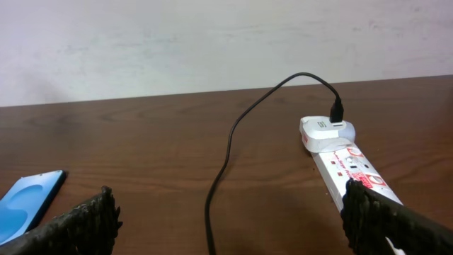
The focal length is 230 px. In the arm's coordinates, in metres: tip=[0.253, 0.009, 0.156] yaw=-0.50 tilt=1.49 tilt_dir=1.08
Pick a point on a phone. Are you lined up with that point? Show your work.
Phone: pixel (25, 201)
Where the gripper would land, going straight down: below the image
Error right in the image ≈ -0.302 m
Error up in the image ≈ 0.164 m
Image right, in the arm's axes = (cos(yaw), sin(yaw)) = (cos(-0.50), sin(-0.50)) = (0.878, -0.479)
Image up, in the arm's axes = (-sin(yaw), cos(yaw)) = (0.479, 0.878)
Move = error right × image right + error up × image up = -0.302 × (0.878, -0.479) + 0.164 × (0.479, 0.878) = (-0.187, 0.289) m
Target = tip + move = (0.253, 0.009) + (-0.187, 0.289) = (0.066, 0.298) m
Distance to move = √((-0.187)² + 0.289²) = 0.344 m
Lined up (within 0.02 m)? 0.344 ≥ 0.02, so no
